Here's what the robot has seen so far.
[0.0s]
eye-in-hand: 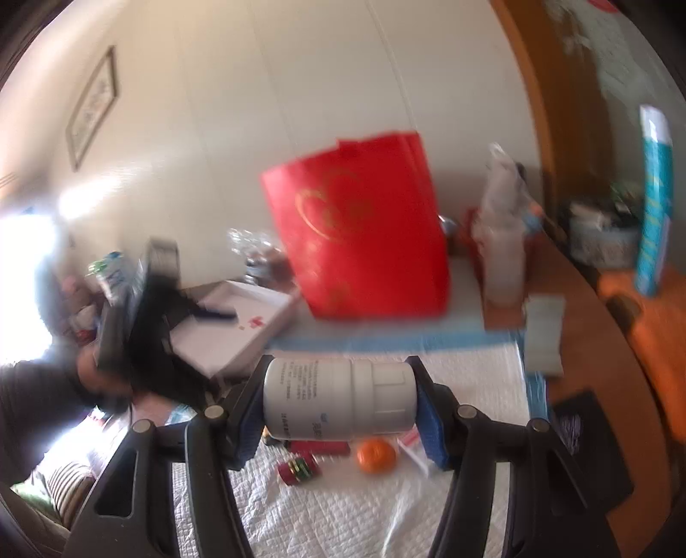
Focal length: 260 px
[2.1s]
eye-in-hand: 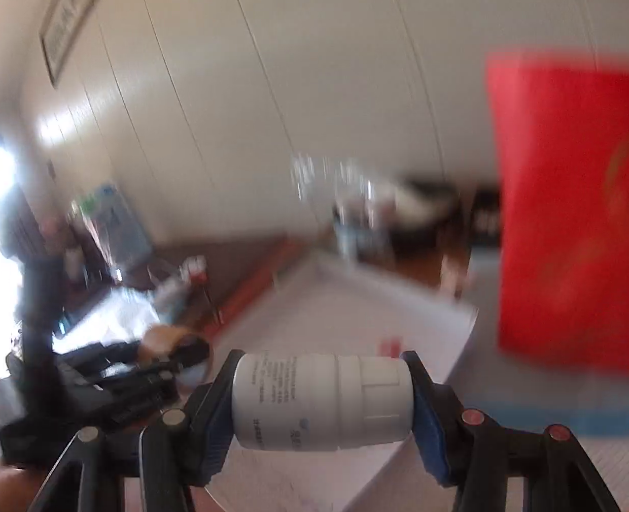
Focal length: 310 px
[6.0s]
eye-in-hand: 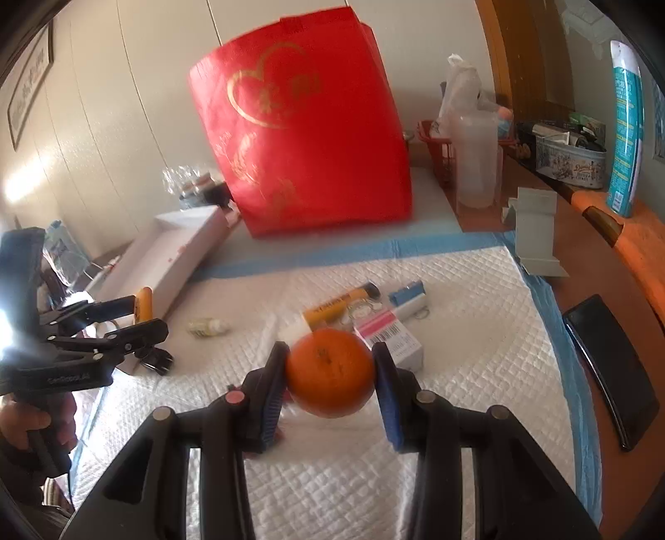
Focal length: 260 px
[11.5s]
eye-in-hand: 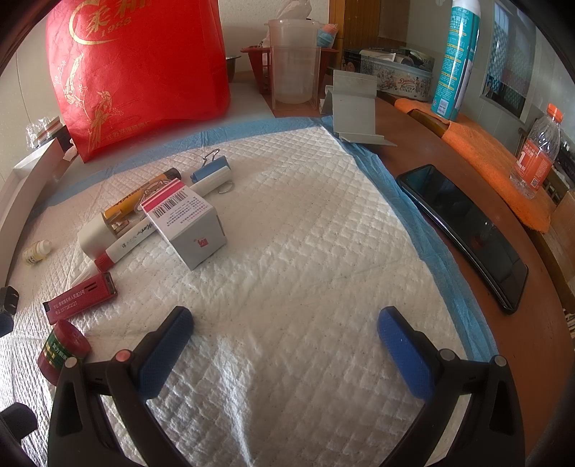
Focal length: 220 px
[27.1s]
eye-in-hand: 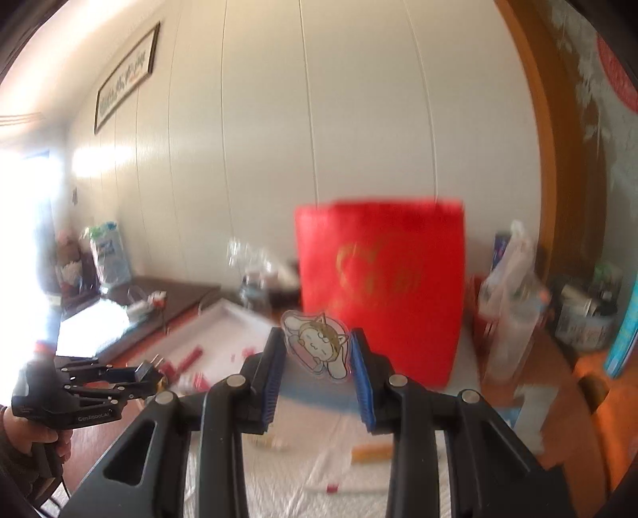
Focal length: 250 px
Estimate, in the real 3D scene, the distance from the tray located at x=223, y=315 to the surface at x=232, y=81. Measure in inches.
Somewhere around 35.8 inches.
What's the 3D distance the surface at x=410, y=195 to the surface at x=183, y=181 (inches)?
The distance is about 39.0 inches.
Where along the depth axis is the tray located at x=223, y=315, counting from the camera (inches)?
23.0 inches from the camera.
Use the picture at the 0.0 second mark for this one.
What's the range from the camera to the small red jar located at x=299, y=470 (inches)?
Roughly 9.2 inches.
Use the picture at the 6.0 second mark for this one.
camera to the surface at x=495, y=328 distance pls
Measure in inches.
It's about 7.5 inches away.
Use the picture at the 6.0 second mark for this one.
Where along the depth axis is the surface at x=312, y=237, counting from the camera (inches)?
About 14.8 inches.
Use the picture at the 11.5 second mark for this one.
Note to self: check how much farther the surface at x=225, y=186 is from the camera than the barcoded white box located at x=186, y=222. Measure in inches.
Around 2.6 inches deeper.
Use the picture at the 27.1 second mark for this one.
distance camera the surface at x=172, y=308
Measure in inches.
About 34.8 inches from the camera.
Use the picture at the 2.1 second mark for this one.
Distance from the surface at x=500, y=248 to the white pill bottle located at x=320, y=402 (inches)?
roughly 17.0 inches
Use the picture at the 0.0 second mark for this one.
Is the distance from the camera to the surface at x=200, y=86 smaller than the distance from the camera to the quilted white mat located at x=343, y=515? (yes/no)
No.
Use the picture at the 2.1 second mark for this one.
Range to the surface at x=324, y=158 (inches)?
It's 31.1 inches away.
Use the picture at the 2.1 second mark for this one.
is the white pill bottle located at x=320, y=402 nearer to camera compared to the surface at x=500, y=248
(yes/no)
Yes.
